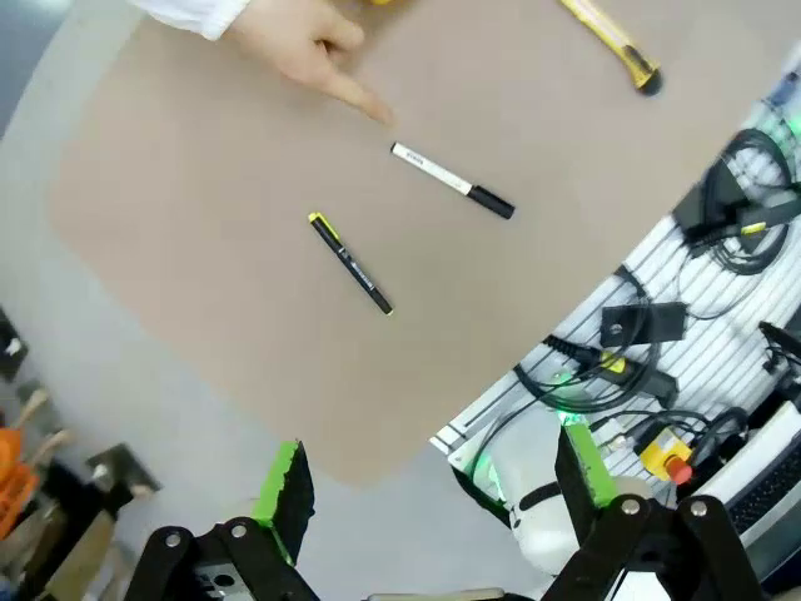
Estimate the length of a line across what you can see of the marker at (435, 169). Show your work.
Real size: about 13.5 cm
Endpoints: (393, 146), (512, 213)
Size in pixels = sqrt((512 - 393)^2 + (213 - 146)^2) = 137 px
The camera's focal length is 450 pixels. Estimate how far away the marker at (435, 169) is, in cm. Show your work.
Depth = focal length * real size / size in pixels = 450 * 13.5 / 137 = 44.3 cm
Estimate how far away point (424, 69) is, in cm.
40.5
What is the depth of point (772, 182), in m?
0.537
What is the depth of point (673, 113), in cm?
40.0
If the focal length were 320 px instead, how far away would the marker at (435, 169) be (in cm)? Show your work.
Depth = focal length * real size / size in pixels = 320 * 13.5 / 137 = 31.5 cm
